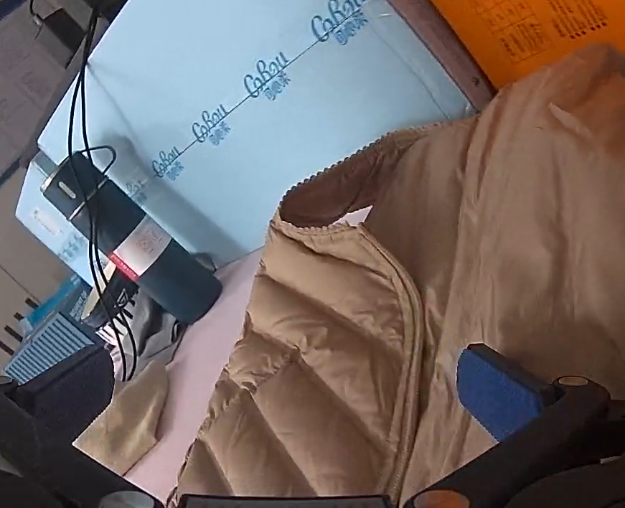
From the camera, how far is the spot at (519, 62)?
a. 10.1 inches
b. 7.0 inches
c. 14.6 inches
c. 14.6 inches

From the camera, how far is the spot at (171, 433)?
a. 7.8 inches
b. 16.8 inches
b. 16.8 inches

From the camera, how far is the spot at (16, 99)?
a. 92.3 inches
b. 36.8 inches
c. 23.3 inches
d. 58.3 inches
a. 92.3 inches

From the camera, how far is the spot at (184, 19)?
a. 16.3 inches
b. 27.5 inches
a. 16.3 inches

